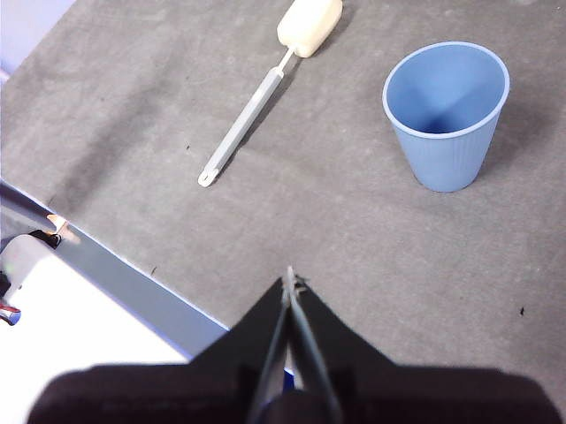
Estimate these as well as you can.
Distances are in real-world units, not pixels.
Prompt: Now find how far the spot at pixel (62, 276) is from the spot at pixel (468, 89). A rough figure will do. Answer in a sentence.
Response: The actual distance between the spot at pixel (468, 89) and the spot at pixel (62, 276) is close to 48 centimeters.

Prompt: distance from camera to the spot at pixel (206, 113)? A rough figure will do. Answer in a sentence.
Response: In this image, the depth of the spot at pixel (206, 113) is roughly 50 centimeters.

Prompt: Given the spot at pixel (72, 162) and the spot at pixel (261, 240), return the one closer to the camera. Answer in a sentence.
Response: Checking the spot at pixel (72, 162) against the spot at pixel (261, 240), the one with less depth is the spot at pixel (261, 240).

Prompt: Could you figure out which of the spot at pixel (468, 89) and the spot at pixel (146, 26) is farther away? Answer in a sentence.
Response: Of the spot at pixel (468, 89) and the spot at pixel (146, 26), the more distant from the viewpoint is the spot at pixel (146, 26).

Prompt: hey which is further back, the spot at pixel (62, 276) or the spot at pixel (470, 176)
Answer in a sentence.
Response: Of the spot at pixel (62, 276) and the spot at pixel (470, 176), the camera is farther from the spot at pixel (62, 276).

Prompt: Compute the norm of the vector from the spot at pixel (261, 240) to the spot at pixel (470, 176). A rough figure will do. Answer in a sentence.
Response: distance from the spot at pixel (261, 240) to the spot at pixel (470, 176) is roughly 20 centimeters

